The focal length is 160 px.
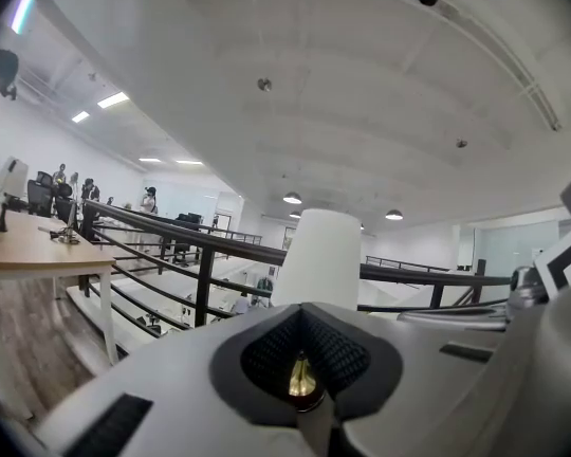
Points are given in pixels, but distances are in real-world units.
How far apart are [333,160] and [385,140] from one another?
1.341m

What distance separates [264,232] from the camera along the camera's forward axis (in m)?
6.650

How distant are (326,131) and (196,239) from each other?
311.7cm

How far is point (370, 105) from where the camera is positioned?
1909 mm

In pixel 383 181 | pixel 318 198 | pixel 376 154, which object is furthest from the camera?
pixel 318 198

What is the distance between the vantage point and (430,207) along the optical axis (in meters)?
4.033

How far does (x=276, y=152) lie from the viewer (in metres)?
3.825

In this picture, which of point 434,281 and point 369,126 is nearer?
point 434,281

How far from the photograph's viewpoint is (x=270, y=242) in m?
6.652

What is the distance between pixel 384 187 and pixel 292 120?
3243mm

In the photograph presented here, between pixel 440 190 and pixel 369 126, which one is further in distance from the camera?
pixel 440 190

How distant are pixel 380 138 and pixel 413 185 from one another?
2.083 metres

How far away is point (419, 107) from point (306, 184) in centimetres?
376.0

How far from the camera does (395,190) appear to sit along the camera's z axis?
13.363ft

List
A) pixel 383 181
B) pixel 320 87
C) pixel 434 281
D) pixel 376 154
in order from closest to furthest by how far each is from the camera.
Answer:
pixel 434 281
pixel 320 87
pixel 376 154
pixel 383 181

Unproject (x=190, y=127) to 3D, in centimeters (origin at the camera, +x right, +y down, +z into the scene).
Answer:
(-132.2, -139.0, 181.6)

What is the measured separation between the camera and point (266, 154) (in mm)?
4022

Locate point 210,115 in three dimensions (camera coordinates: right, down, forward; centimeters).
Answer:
(-116.2, -172.4, 203.3)

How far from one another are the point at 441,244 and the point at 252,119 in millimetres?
6018

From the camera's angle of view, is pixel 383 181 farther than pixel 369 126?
Yes

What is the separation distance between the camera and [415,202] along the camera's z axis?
4279mm

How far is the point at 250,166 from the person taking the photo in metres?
3.963

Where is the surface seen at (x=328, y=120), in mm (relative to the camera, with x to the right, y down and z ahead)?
(757, -1966, 2487)
